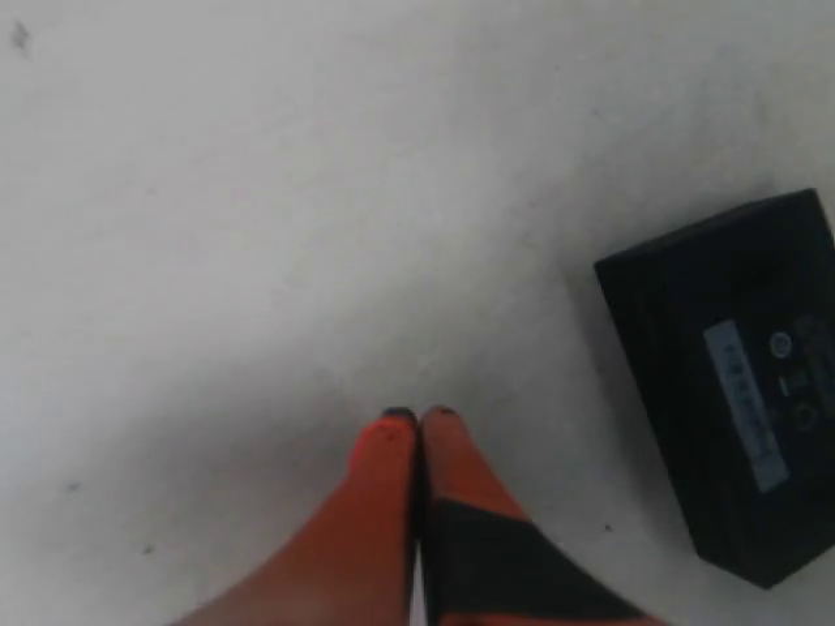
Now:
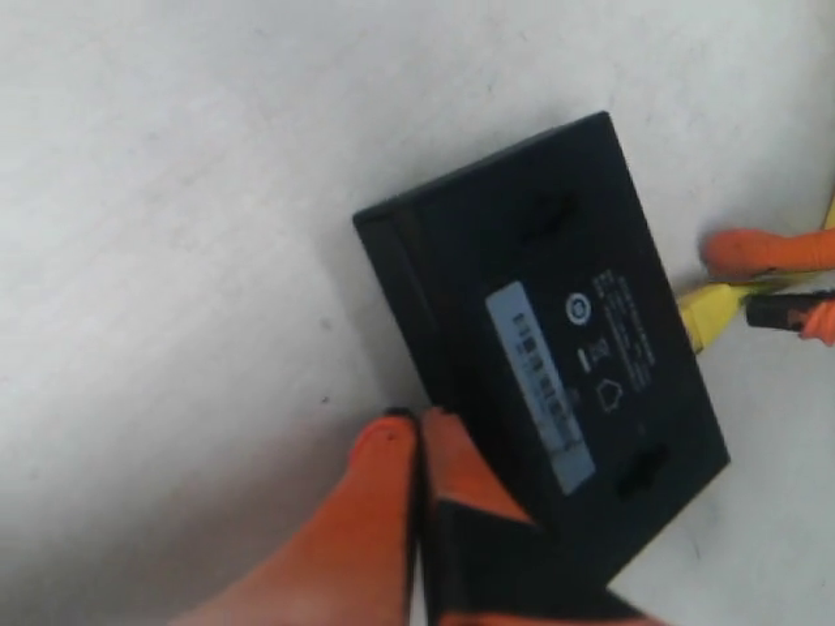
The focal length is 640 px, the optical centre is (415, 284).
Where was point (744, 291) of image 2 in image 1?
out of view
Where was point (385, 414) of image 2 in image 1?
on the gripper
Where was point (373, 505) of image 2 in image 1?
on the gripper
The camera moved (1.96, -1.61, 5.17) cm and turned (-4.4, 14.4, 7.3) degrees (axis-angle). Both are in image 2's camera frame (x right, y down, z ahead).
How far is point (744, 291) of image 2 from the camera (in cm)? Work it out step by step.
Match in image 1: out of view, so can't triangulate
Depth ≈ 18.2 cm
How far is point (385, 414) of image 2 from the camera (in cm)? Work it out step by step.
Match in image 1: it moves with the camera, so can't triangulate
Depth ≈ 11.5 cm
